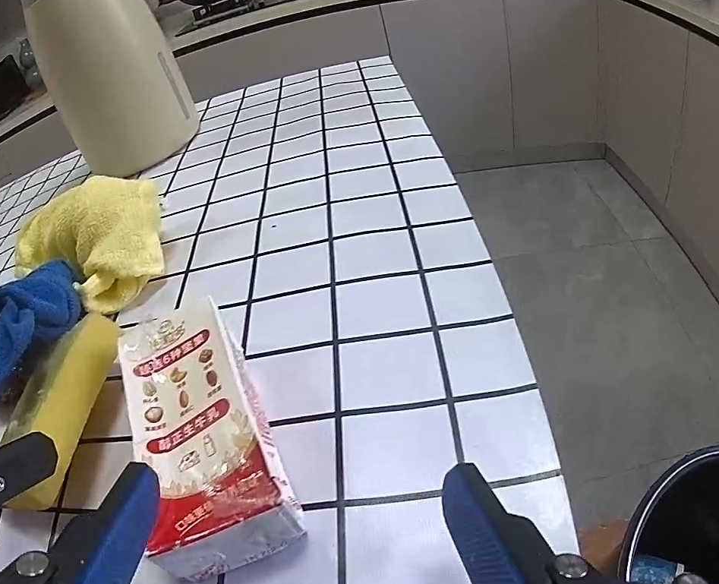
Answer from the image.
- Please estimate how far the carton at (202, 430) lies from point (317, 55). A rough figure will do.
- They're about 1.59 metres apart.
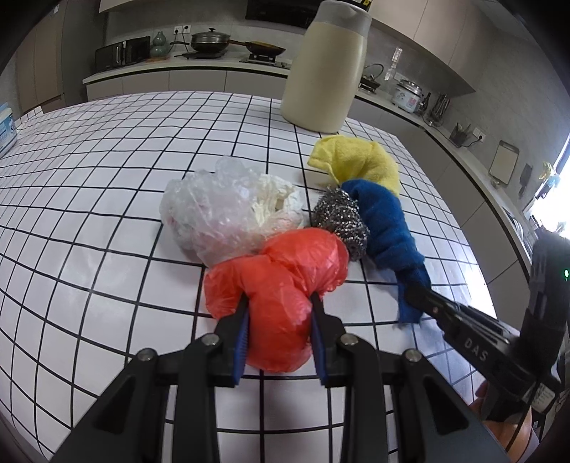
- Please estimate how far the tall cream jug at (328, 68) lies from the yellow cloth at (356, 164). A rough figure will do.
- They're about 0.19 metres apart.
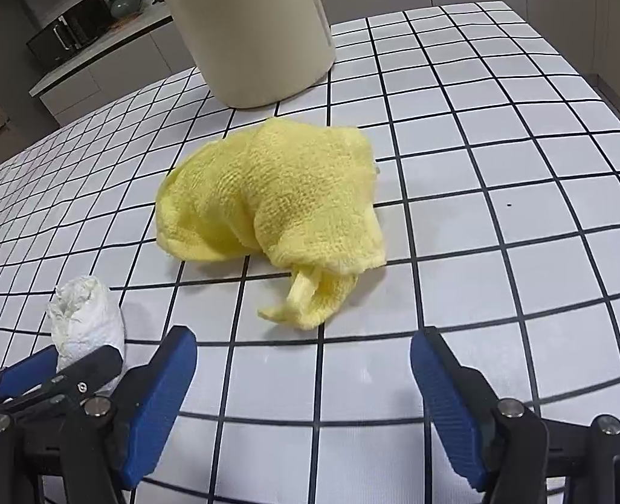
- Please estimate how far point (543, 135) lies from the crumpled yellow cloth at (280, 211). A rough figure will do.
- They're about 0.18 metres apart.
